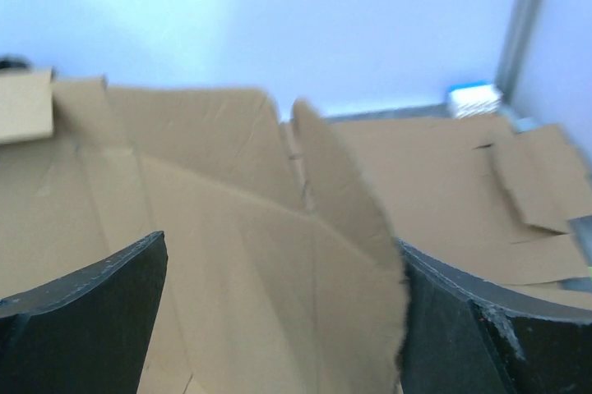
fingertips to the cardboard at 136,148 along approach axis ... 12 centimeters.
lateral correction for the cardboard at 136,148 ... Left: 10 centimeters.
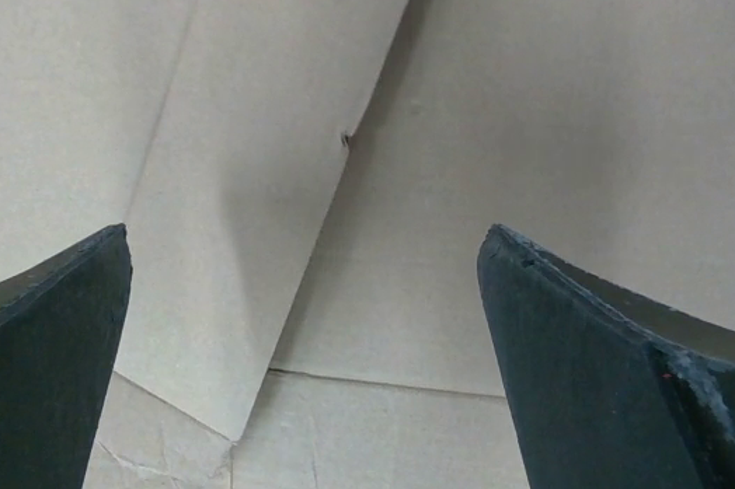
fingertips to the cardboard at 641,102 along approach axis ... 4 centimeters.
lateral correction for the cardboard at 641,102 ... Right: 9 centimeters.
